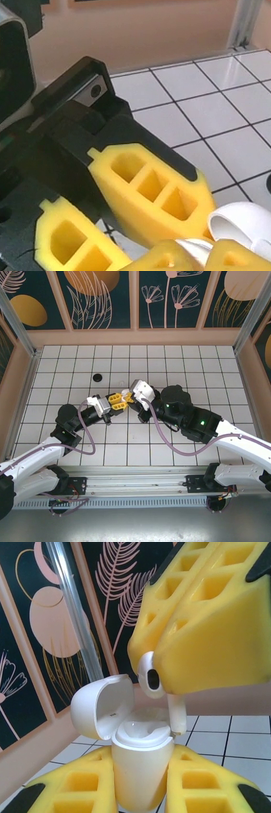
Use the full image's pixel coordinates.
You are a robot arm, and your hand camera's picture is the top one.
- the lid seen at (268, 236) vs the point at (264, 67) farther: The point at (264, 67)
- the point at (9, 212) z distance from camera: 5.3 in
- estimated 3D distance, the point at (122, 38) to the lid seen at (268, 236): 27.7 in
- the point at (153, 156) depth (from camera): 5.5 in
